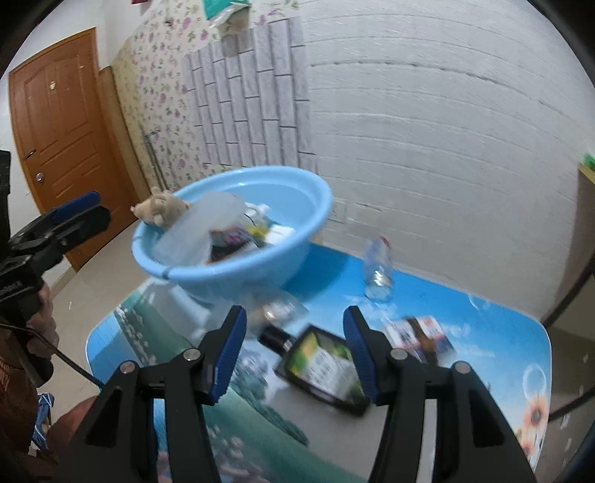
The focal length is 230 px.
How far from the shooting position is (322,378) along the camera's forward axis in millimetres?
162

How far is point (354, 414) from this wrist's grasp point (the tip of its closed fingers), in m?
0.099

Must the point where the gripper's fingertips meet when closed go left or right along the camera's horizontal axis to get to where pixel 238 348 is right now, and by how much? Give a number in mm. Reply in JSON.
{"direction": "left", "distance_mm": 27}

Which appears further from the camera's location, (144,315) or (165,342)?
(144,315)

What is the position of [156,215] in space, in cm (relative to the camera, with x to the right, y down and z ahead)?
(-17.1, -4.3, 24.2)

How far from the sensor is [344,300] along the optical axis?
0.250 m

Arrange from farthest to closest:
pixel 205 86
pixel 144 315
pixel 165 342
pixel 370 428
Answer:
1. pixel 205 86
2. pixel 144 315
3. pixel 165 342
4. pixel 370 428

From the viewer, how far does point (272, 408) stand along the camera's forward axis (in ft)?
0.538

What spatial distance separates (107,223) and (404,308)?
28.2 cm

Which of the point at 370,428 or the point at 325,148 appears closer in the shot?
the point at 370,428

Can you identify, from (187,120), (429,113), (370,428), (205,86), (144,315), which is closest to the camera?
(370,428)

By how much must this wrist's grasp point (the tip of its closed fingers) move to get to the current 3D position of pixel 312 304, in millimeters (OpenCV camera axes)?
(19, 24, 122)

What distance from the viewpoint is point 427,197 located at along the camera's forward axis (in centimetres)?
59.4

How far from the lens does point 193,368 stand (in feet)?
0.216

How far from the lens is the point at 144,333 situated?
0.232 meters

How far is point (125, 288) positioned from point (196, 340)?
1.304 metres

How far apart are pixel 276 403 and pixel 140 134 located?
182.6 centimetres

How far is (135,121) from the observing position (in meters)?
1.151

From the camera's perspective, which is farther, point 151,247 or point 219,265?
point 151,247

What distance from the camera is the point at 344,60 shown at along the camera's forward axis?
1.505 feet

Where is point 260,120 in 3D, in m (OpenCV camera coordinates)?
(-0.126, -0.480, 0.736)

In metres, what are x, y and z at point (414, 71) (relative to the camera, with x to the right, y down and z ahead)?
(0.304, -0.459, 0.385)

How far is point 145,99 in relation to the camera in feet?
3.138

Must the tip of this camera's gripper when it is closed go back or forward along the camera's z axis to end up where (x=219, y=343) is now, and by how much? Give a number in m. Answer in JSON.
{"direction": "back", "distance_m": 0.048}

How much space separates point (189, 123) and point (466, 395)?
1252 mm

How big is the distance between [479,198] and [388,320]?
0.558 m

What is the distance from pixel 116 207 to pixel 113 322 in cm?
190.6
